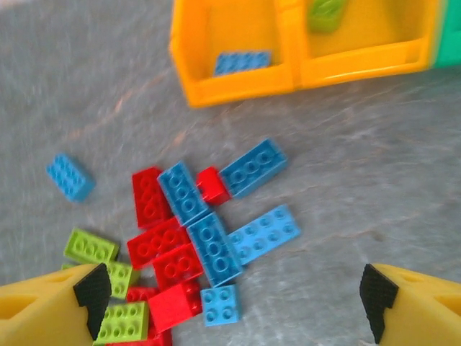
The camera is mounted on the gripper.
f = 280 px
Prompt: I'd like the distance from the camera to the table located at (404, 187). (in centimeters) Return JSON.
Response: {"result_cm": 26.2}

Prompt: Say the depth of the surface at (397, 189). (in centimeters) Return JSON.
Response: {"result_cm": 26.3}

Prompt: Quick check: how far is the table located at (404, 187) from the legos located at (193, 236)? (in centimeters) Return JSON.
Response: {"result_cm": 20.7}

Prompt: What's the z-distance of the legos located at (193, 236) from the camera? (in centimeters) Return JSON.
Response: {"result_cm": 28.0}

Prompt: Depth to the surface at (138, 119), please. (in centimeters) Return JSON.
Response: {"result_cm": 37.1}

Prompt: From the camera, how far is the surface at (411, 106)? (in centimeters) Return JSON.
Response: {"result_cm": 28.1}

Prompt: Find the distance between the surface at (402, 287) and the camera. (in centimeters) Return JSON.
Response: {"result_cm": 7.2}

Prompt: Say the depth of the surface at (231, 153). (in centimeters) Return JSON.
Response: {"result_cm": 32.0}

